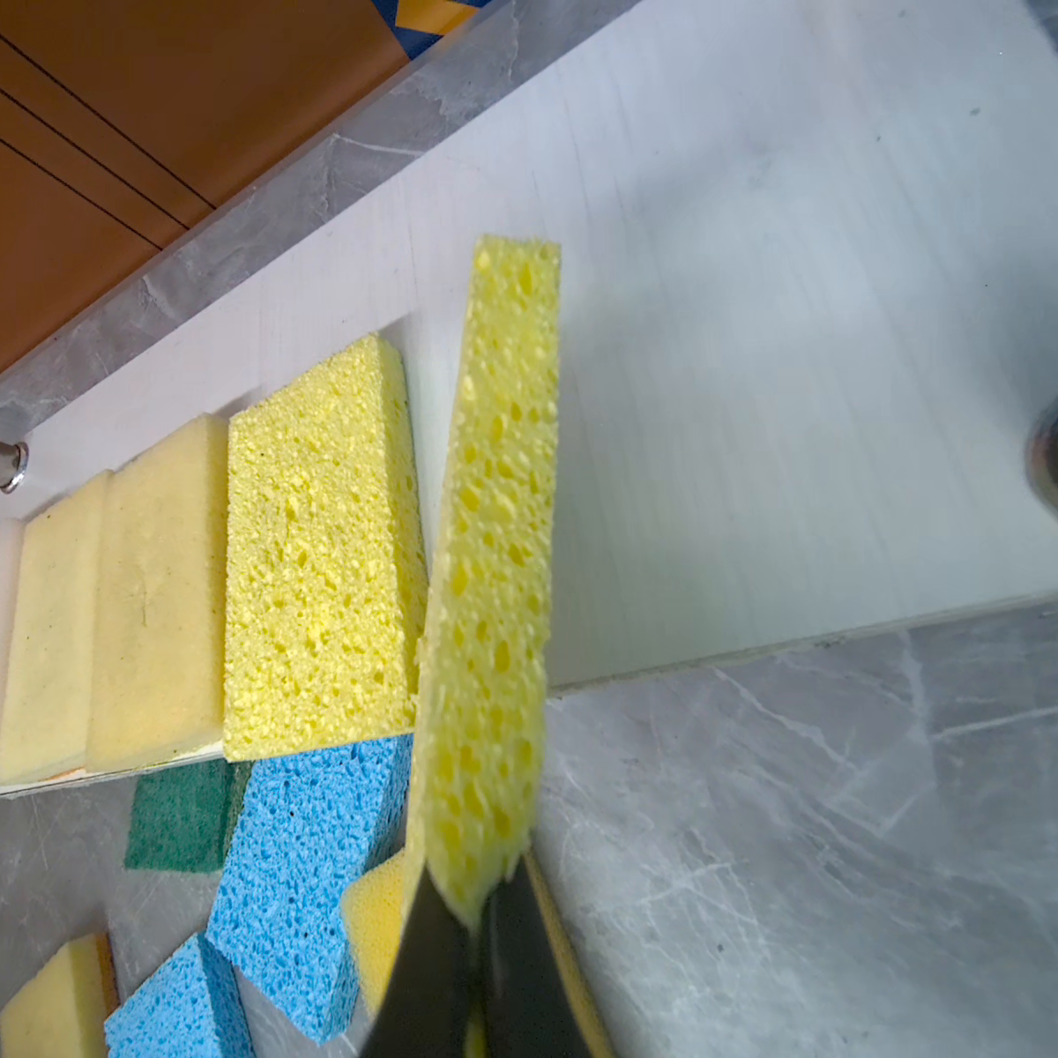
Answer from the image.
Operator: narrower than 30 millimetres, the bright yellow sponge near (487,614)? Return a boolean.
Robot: true
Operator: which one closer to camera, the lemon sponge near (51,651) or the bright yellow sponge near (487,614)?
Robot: Comparing the lemon sponge near (51,651) and the bright yellow sponge near (487,614), the smaller distance from the camera belongs to the bright yellow sponge.
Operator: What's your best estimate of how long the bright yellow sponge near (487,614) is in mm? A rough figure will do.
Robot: Based on the photo, the length of the bright yellow sponge near (487,614) is estimated at 100 millimetres.
